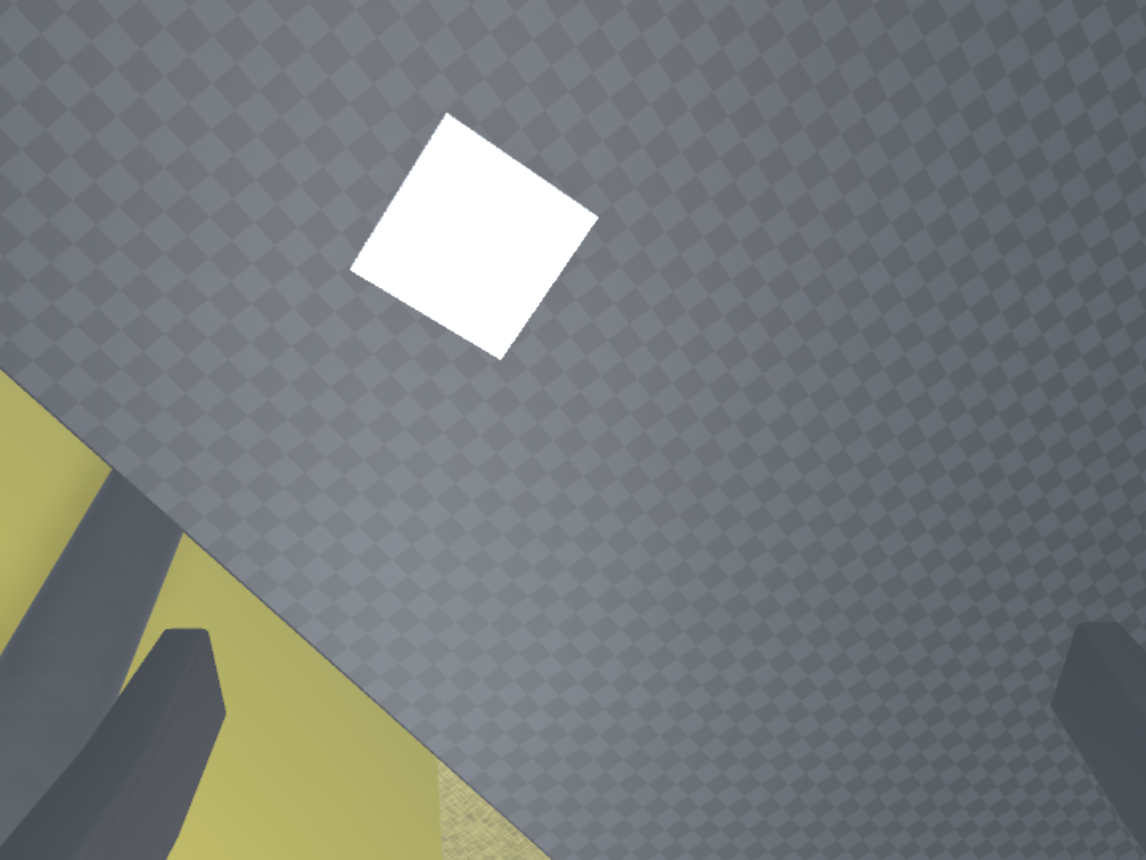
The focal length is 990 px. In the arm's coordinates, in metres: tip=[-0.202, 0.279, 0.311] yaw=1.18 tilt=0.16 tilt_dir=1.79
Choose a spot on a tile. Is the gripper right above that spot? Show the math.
Tile: at (473, 238)
Where the gripper would land: (474, 199)
Offset right in the image ≈ 0.000 m
Offset up in the image ≈ -0.013 m
Image right, in the arm's axes = (cos(yaw), sin(yaw)) = (cos(1.18), sin(1.18)) = (0.381, 0.925)
Image up, in the arm's axes = (-sin(yaw), cos(yaw)) = (-0.925, 0.381)
Move = offset right * image right + offset up * image up = 0.000 * (0.381, 0.925) + (-0.013) * (-0.925, 0.381) = (0.012, -0.005) m
Target = tip + move = (-0.202, 0.279) + (0.012, -0.005) = (-0.190, 0.274) m
Length of the move = sqrt(0.012^2 + (-0.005)^2) = 0.013 m
Lined up (within 0.02 m)? 0.013 < 0.02, so yes
